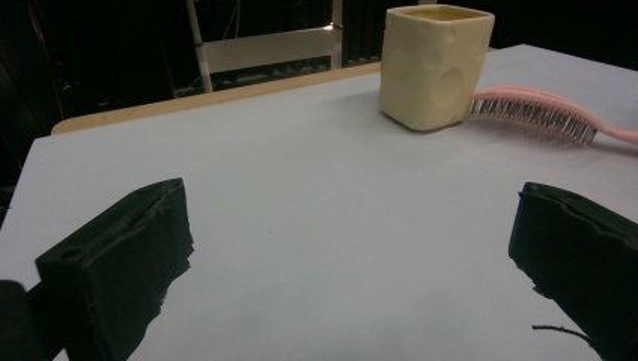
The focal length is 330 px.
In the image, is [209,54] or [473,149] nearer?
[473,149]

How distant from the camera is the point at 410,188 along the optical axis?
0.27 m

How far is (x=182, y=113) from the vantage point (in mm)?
395

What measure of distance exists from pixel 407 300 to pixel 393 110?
8.96 inches

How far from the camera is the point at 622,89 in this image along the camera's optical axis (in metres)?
0.44

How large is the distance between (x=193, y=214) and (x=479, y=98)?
308 mm

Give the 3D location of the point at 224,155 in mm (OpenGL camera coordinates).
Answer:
(-91, 25, -317)

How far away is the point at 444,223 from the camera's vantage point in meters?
0.24

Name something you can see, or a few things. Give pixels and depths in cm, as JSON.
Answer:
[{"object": "cup", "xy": [435, 63], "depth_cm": 30.1}]

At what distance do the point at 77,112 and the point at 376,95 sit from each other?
1.58m

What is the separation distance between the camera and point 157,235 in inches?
2.97

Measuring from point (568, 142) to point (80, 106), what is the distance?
6.083 feet

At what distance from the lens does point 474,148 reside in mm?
324

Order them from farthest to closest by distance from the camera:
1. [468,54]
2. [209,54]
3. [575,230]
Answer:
1. [209,54]
2. [468,54]
3. [575,230]

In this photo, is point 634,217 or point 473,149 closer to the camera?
point 634,217

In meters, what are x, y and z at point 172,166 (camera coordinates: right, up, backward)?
(-0.136, 0.014, -0.303)

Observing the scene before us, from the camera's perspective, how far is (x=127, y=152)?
12.74 inches

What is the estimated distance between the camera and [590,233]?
0.211ft
